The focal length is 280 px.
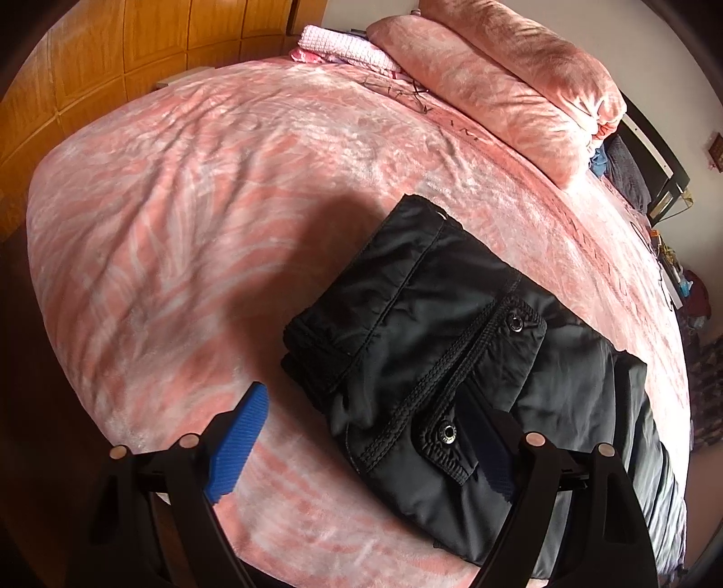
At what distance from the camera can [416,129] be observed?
361mm

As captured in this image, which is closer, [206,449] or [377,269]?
[206,449]

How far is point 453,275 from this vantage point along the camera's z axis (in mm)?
167

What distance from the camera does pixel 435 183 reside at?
288 mm

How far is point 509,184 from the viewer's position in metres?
0.358

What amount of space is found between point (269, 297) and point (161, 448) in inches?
4.54

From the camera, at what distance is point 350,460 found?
112 millimetres

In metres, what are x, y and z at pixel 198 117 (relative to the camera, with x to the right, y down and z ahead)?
(-0.213, -0.248, 0.253)

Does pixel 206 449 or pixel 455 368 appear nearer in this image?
pixel 206 449

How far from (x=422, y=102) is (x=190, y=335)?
0.580 m

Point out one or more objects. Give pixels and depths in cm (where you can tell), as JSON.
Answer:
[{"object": "black quilted nylon pants", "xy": [452, 362], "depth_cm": 14.6}, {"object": "rolled pink blanket", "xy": [497, 82]}]

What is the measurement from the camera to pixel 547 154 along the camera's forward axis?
0.427 m

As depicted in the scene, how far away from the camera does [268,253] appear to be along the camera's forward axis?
0.606 ft

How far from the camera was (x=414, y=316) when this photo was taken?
0.151 meters

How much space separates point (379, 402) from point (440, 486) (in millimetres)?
56

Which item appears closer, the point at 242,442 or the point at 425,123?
the point at 242,442

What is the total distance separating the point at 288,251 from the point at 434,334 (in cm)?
11.4

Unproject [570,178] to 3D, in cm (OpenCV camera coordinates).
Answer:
(46.3, -28.6, 43.3)
